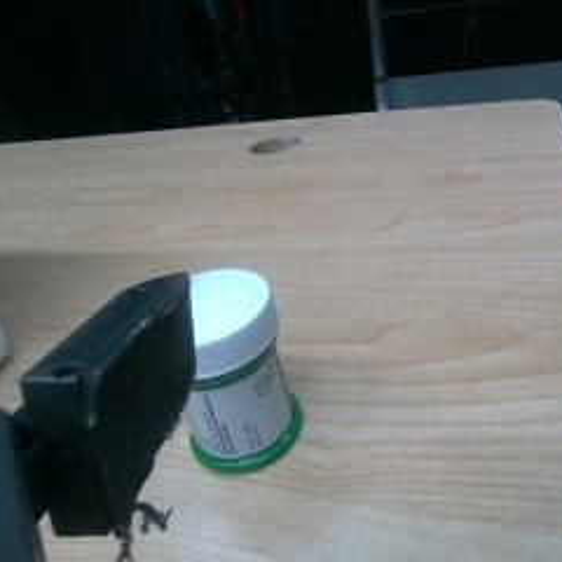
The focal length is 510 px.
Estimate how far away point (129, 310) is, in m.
0.083
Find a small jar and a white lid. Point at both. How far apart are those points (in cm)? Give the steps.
Small jar: at (244, 408), depth ≈ 15.5 cm
White lid: at (237, 321), depth ≈ 14.3 cm
Difference across the image ≈ 2.7 cm
Depth difference = 15.5 − 14.3 = 1.2 cm
Straight-line distance = √(difference across the image² + depth difference²) = √(2.7² + 1.2²) = 3.0 cm
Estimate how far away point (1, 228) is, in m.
0.391
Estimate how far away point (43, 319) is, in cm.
26.6
